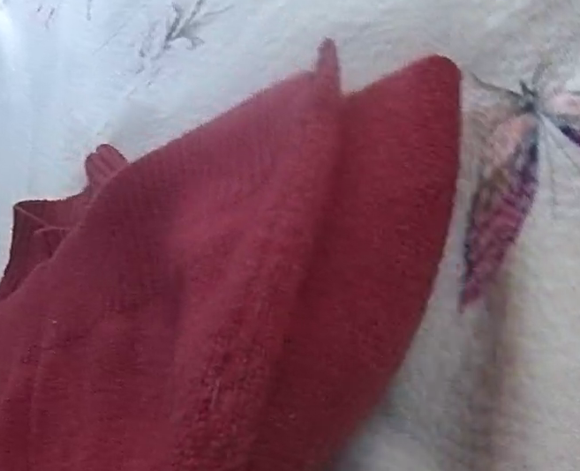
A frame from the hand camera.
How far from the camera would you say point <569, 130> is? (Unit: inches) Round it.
About 6 inches from the camera.

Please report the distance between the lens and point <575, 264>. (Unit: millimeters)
It's roughly 134 millimeters from the lens.

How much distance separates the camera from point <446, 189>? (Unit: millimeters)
The depth is 158 millimeters.

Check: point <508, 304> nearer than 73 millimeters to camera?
No

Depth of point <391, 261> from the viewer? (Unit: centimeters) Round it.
It's roughly 15 centimeters from the lens.

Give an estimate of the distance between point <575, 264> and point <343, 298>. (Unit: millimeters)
They're about 66 millimeters apart.

